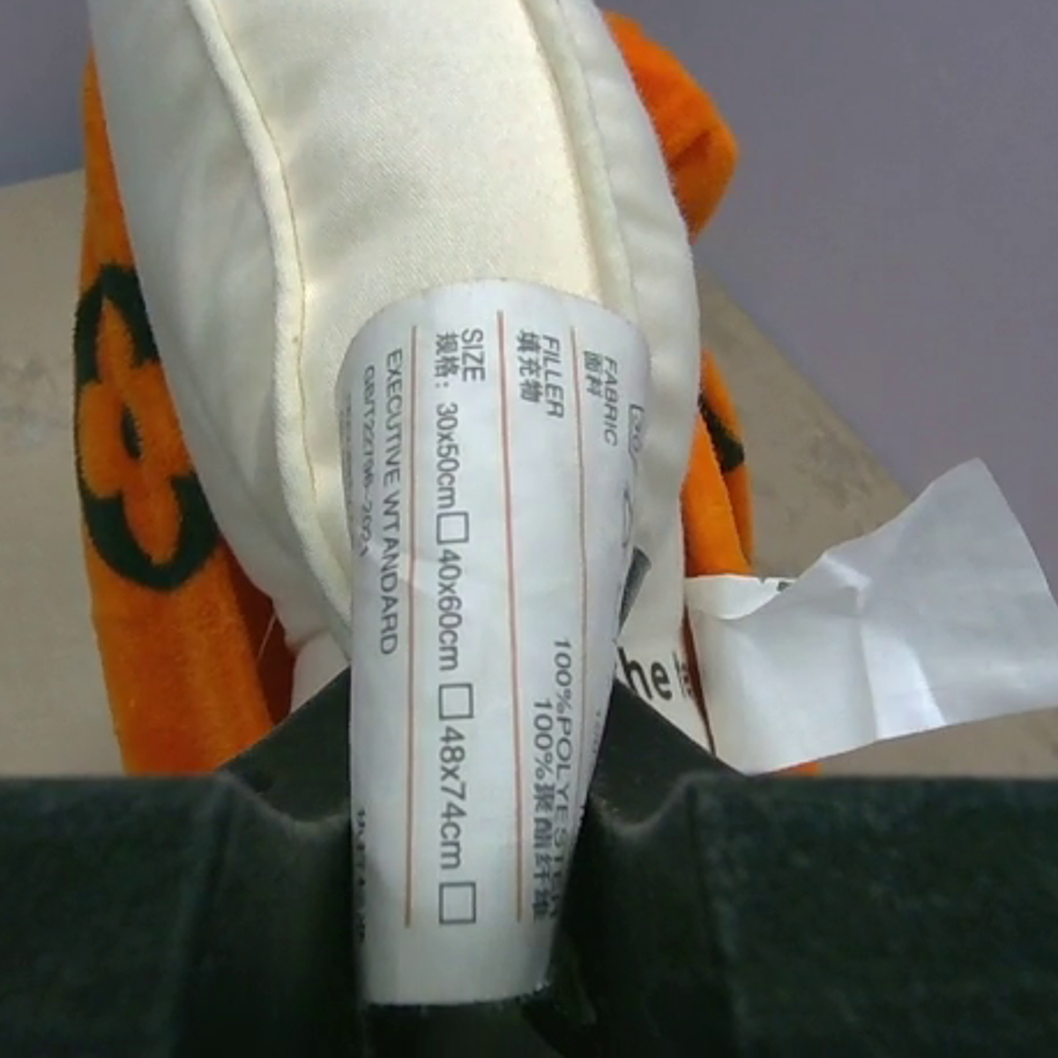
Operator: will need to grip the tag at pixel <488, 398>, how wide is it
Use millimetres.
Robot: 22
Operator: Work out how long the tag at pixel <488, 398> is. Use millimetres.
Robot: 57
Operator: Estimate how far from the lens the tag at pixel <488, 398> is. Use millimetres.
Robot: 72
